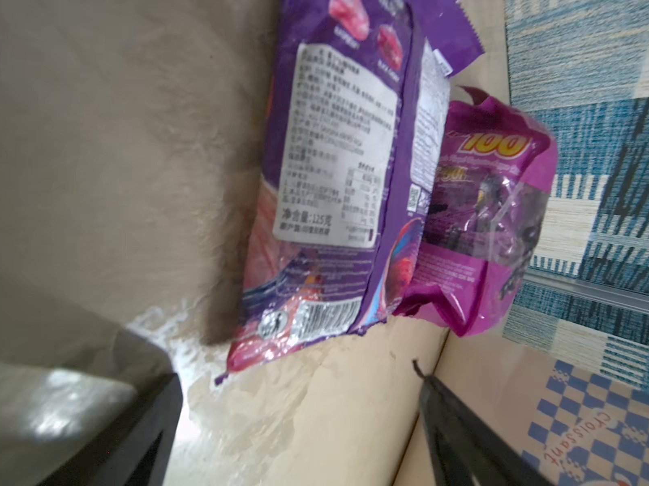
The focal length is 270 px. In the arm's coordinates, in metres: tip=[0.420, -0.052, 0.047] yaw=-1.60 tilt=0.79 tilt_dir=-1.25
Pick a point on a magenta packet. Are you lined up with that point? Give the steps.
Magenta packet: at (489, 210)
Where the gripper would land if it went straight down: (244, 350)
Offset right in the image ≈ 0.145 m
Offset up in the image ≈ 0.048 m
Image right, in the arm's axes = (cos(yaw), sin(yaw)) = (cos(-1.60), sin(-1.60)) = (-0.029, -1.000)
Image up, in the arm's axes = (-sin(yaw), cos(yaw)) = (1.000, -0.029)
Move = offset right × image right + offset up × image up = 0.145 × (-0.029, -1.000) + 0.048 × (1.000, -0.029) = (0.044, -0.146) m
New position = tip + move = (0.420, -0.052) + (0.044, -0.146) = (0.464, -0.198) m
Distance to move = √(0.044² + (-0.146)²) = 0.152 m
Lined up (within 0.02 m)? 0.152 ≥ 0.02, so no
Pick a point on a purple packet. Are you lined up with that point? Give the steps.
Purple packet: at (341, 169)
Where the gripper would land if it went straight down: (244, 350)
Offset right in the image ≈ 0.020 m
Offset up in the image ≈ 0.071 m
Image right, in the arm's axes = (cos(yaw), sin(yaw)) = (cos(-1.60), sin(-1.60)) = (-0.029, -1.000)
Image up, in the arm's axes = (-sin(yaw), cos(yaw)) = (1.000, -0.029)
Move = offset right × image right + offset up × image up = 0.020 × (-0.029, -1.000) + 0.071 × (1.000, -0.029) = (0.070, -0.022) m
New position = tip + move = (0.420, -0.052) + (0.070, -0.022) = (0.490, -0.074) m
Distance to move = √(0.070² + (-0.022)²) = 0.073 m
Lined up (within 0.02 m)? 0.073 ≥ 0.02, so no
